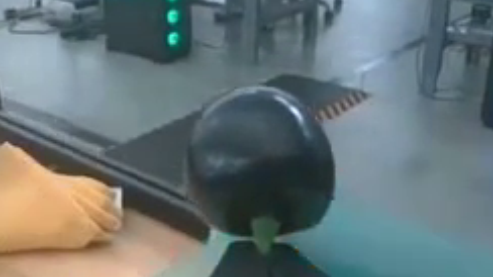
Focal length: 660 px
Input: Tell me how wide the dark round fruit is. Tell me briefly.
Output: Roughly 2.8 centimetres.
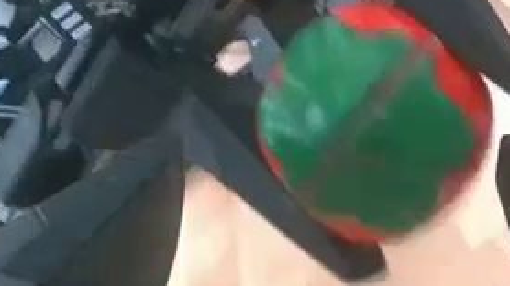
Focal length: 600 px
Input: Tell me how wide the strawberry is. Tell me briefly.
Output: Roughly 4.0 centimetres.
